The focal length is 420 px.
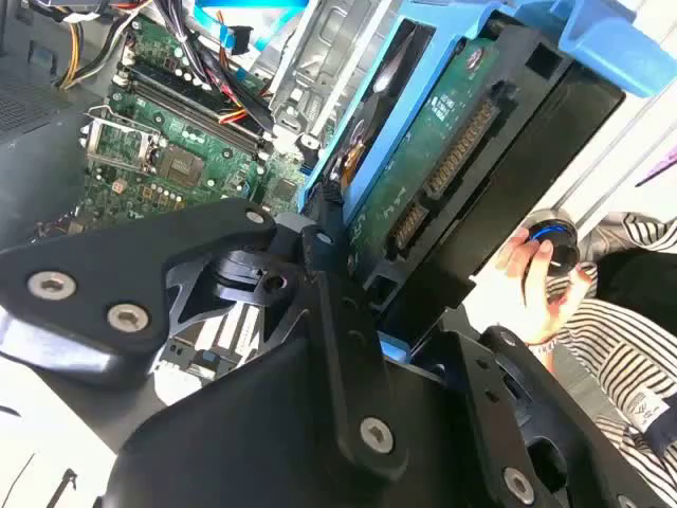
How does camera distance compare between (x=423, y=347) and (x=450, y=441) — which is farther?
(x=423, y=347)

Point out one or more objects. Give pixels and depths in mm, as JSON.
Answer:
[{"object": "disk", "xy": [444, 160], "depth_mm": 95}]

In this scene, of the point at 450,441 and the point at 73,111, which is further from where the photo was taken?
the point at 73,111

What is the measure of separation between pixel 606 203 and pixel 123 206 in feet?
1.826

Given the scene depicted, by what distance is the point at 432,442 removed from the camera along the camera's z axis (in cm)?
7.4

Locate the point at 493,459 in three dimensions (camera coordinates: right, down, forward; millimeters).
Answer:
(26, 34, 68)

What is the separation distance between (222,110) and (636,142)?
426 millimetres

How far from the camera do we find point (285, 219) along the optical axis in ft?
0.416

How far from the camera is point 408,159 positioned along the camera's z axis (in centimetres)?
11.3

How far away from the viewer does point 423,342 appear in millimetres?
113

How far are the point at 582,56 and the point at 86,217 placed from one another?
1.732 ft

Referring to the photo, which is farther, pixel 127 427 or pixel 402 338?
pixel 402 338

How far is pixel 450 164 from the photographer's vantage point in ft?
0.310

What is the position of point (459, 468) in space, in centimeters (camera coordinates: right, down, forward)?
(2.1, 3.7, 7.2)

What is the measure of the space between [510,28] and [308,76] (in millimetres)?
207

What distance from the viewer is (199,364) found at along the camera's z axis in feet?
1.359

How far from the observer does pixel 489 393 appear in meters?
0.085

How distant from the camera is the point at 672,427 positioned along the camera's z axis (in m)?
0.656
